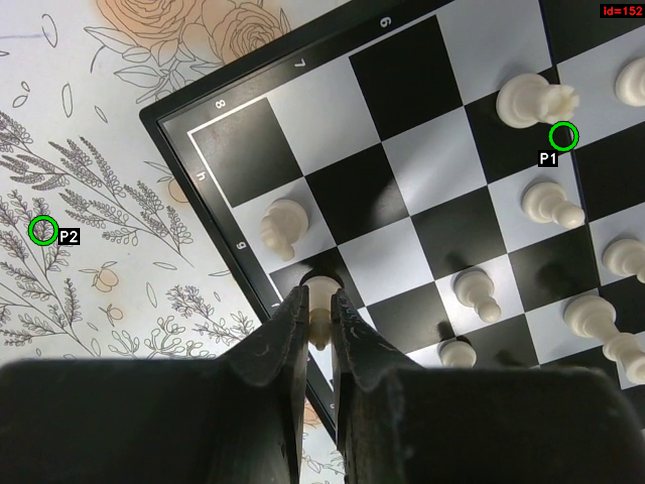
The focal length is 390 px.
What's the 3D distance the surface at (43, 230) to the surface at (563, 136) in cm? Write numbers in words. twenty-two centimetres
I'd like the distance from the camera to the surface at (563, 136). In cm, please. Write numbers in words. fourteen centimetres
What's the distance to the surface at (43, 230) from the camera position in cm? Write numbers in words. eighteen centimetres
